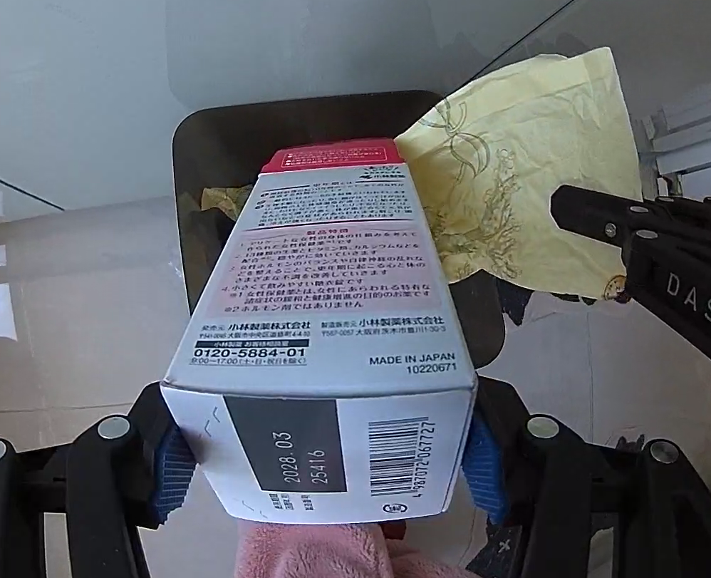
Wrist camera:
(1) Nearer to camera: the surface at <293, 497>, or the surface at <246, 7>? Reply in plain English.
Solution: The surface at <293, 497> is nearer.
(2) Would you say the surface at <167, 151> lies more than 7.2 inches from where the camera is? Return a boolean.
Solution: true
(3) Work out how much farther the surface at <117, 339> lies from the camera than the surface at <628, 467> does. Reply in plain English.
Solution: Close to 19.3 inches.
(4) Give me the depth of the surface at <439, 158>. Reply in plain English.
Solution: The depth is 7.6 inches.
